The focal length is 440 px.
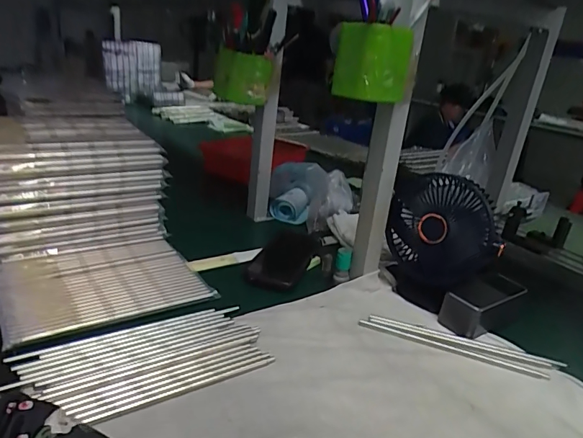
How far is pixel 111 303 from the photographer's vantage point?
1.818ft

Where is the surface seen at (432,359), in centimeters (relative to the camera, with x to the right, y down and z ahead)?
(17.3, 17.1, 54.0)

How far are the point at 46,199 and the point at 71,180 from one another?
0.135ft

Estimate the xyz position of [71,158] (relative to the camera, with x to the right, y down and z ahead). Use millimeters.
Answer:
(-305, -83, 612)

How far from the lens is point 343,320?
0.587 meters

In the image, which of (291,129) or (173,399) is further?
(291,129)

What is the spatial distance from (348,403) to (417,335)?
0.569 feet

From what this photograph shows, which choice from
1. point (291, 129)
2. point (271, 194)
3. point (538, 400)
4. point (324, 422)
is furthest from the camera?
point (291, 129)

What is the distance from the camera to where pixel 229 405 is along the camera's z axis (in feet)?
1.423

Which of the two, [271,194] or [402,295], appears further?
[271,194]

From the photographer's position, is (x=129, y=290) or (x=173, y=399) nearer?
(x=173, y=399)

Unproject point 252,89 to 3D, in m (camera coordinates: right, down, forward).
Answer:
(-0.068, -0.225, 0.770)

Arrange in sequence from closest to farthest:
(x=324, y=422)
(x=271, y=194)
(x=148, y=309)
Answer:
(x=324, y=422) → (x=148, y=309) → (x=271, y=194)

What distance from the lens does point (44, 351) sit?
1.513 feet

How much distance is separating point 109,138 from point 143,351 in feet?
1.176

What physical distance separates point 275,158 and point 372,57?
79.4 centimetres

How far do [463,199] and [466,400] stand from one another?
0.902 feet

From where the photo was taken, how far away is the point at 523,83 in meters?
0.790

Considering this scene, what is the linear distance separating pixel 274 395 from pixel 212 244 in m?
0.350

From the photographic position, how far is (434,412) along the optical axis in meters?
0.454

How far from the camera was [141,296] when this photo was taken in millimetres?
571

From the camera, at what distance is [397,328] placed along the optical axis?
59.1cm

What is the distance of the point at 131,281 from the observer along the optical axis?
1.952 feet
